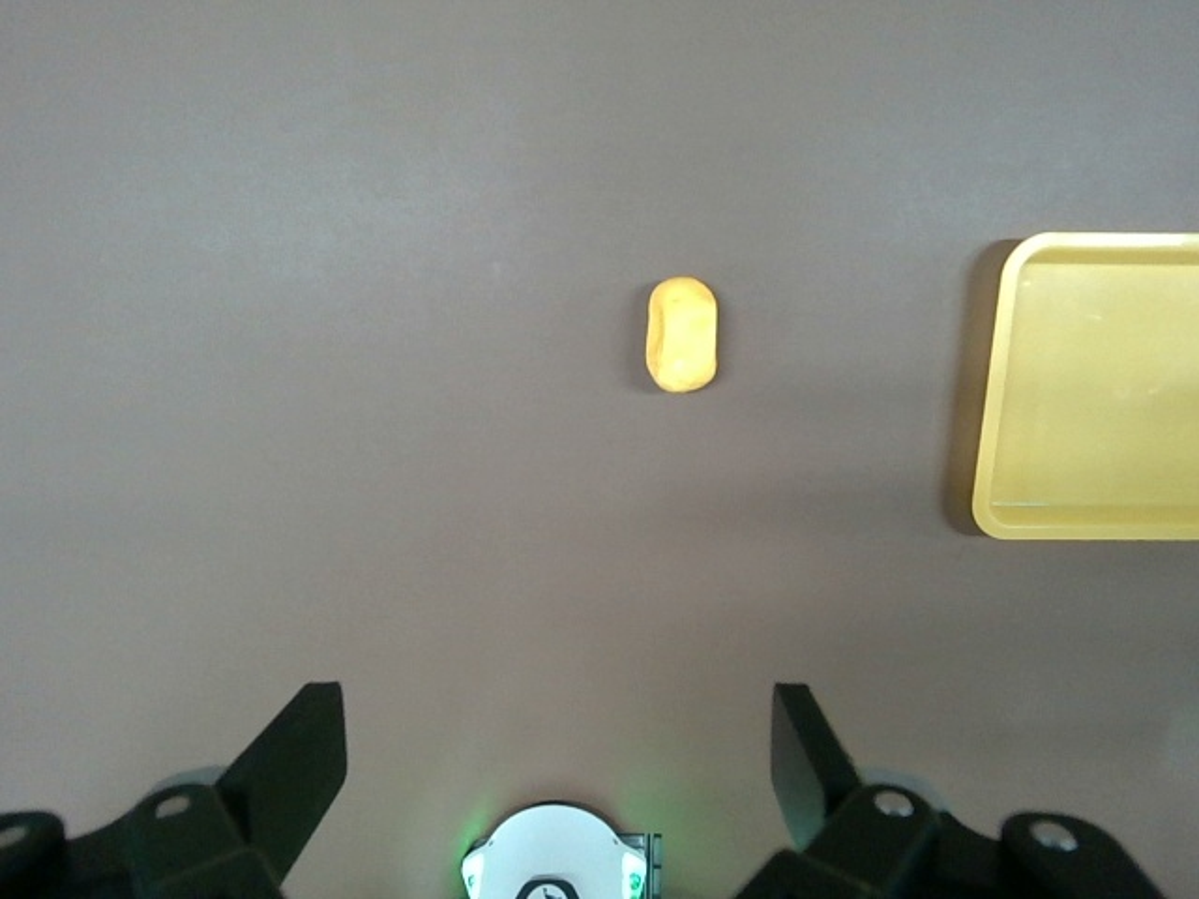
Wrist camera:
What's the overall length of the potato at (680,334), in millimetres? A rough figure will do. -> 92
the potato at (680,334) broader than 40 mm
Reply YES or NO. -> YES
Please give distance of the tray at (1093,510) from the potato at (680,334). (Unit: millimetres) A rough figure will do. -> 416
